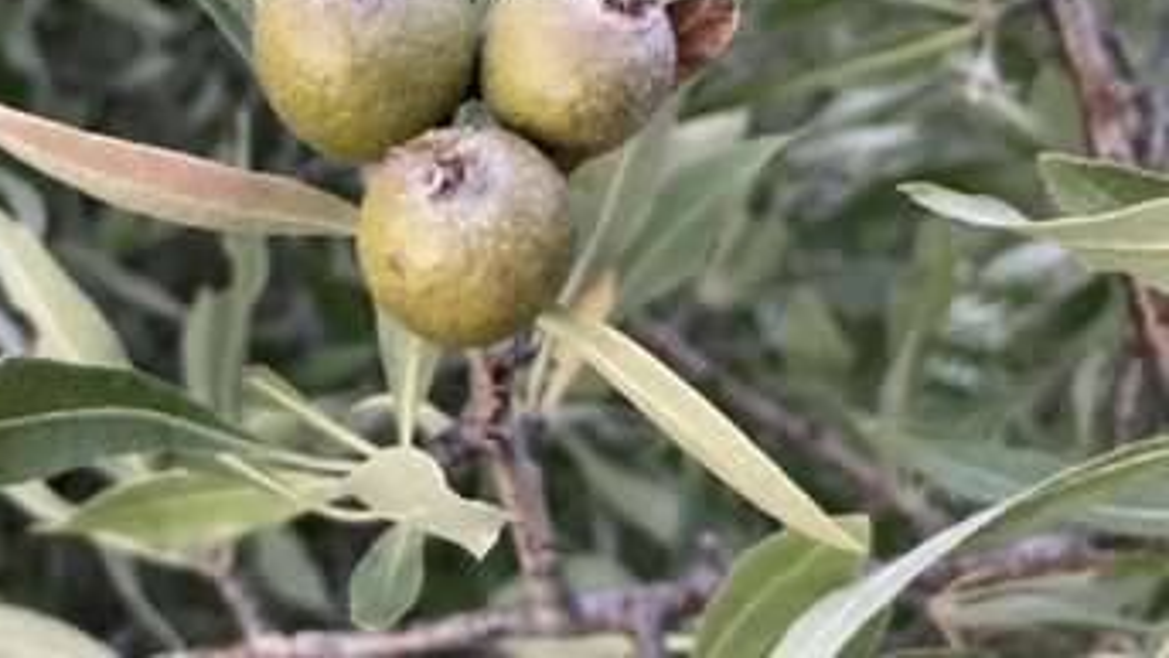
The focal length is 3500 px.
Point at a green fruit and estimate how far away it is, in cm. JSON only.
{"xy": [362, 46], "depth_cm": 37.9}
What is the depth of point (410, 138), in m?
0.390
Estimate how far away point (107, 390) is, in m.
0.403
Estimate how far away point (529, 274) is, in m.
0.383
